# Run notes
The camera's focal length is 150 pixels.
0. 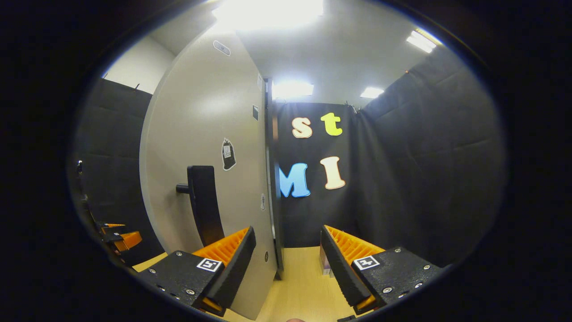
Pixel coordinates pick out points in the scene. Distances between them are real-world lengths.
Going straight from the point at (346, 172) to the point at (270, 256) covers 89 cm.
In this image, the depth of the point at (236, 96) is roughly 24 cm.
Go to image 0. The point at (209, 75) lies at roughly 15 cm from the camera.
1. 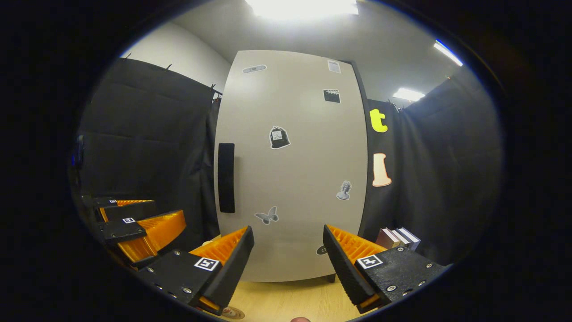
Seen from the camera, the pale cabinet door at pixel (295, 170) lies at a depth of 25 cm.
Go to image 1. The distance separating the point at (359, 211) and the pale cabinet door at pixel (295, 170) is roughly 20 cm.
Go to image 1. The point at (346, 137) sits 28 cm from the camera.
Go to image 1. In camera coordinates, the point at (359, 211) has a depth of 29 cm.
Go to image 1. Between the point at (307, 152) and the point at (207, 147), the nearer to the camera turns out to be the point at (307, 152).
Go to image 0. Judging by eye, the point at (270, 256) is 34 cm from the camera.
